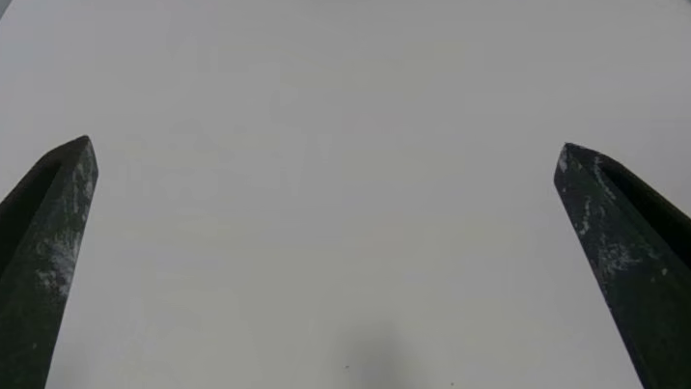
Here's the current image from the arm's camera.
How long would a straight line from pixel (182, 160) to pixel (206, 358) be? Give it in centimeters.
10.9cm
how far away is pixel (353, 97) from pixel (212, 321)
Give it in centimeters.
13.3cm
Estimate how far from the lens pixel (621, 120) is. Give it in centimeters.
26.7cm
